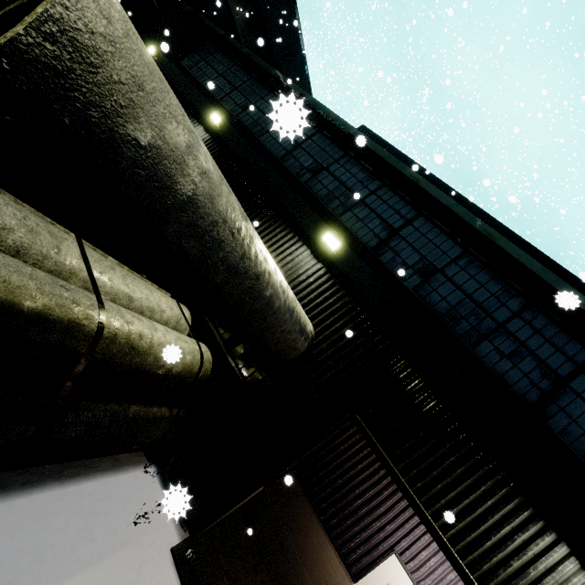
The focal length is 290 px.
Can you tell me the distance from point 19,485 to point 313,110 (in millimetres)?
9702

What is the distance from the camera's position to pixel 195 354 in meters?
5.32

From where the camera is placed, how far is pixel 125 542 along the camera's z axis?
400 cm

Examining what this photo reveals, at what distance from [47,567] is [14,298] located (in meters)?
2.91

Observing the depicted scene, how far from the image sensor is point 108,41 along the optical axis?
1198 mm

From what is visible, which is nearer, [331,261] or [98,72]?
[98,72]

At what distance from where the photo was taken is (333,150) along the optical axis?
25.6ft

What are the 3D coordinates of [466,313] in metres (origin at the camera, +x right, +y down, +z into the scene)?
(3.25, 0.40, 5.45)

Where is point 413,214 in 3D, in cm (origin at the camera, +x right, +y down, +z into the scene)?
(269, -174, 651)

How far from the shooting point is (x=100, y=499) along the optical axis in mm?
4066

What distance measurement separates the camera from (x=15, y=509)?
10.4 feet

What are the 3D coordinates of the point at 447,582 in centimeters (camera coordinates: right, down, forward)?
(290, 543, 547)

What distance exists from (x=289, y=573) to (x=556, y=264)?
10107mm

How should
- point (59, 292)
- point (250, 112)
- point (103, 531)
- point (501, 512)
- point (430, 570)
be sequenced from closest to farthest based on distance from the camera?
1. point (59, 292)
2. point (103, 531)
3. point (501, 512)
4. point (430, 570)
5. point (250, 112)

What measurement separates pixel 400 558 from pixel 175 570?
4247 millimetres

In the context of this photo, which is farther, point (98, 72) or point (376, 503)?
point (376, 503)

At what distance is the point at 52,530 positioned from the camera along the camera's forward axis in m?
3.35

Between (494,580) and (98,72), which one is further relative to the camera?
(494,580)

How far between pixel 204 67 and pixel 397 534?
1513 centimetres

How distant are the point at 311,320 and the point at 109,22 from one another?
17.0ft

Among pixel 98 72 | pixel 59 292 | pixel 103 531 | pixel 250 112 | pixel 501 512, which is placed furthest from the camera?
pixel 250 112

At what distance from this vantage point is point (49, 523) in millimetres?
3367

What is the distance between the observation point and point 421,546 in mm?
5754
